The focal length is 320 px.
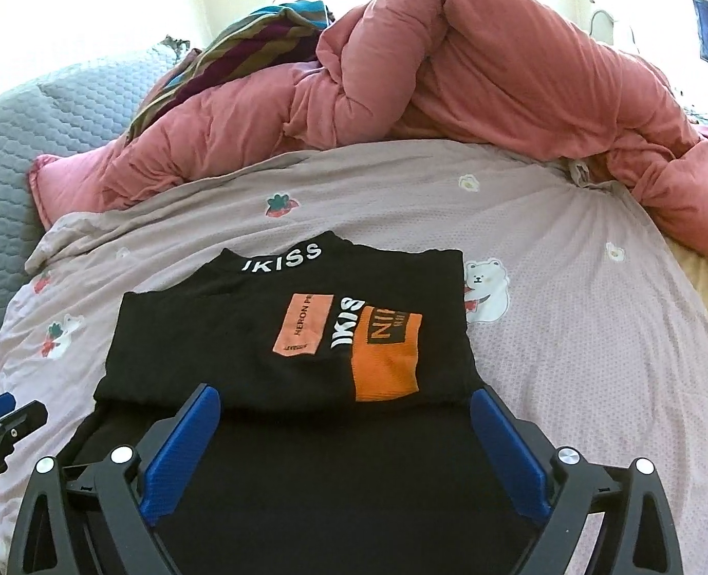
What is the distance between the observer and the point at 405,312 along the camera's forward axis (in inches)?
10.96

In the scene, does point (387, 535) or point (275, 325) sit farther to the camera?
point (275, 325)

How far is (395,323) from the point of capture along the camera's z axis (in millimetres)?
256

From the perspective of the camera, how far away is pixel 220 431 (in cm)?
20.8

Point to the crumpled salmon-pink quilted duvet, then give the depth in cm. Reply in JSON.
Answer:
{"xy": [450, 82], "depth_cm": 45.7}

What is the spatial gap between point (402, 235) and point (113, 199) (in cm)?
60.6

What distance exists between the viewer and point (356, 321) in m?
0.268

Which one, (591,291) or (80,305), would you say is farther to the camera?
(80,305)

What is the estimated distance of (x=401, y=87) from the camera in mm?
442

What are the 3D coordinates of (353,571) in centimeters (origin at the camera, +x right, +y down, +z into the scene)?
(0.1, 16.1, 12.5)

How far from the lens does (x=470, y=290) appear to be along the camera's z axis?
11.95 inches

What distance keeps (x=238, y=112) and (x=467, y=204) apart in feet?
1.369

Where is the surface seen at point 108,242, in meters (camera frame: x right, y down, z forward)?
(-0.485, -0.095, 0.482)

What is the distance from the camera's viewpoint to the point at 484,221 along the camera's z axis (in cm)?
37.0

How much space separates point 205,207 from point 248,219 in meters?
0.140

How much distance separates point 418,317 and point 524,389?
107 mm

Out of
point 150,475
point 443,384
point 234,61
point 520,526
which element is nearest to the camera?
point 150,475

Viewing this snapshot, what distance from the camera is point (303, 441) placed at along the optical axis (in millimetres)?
200
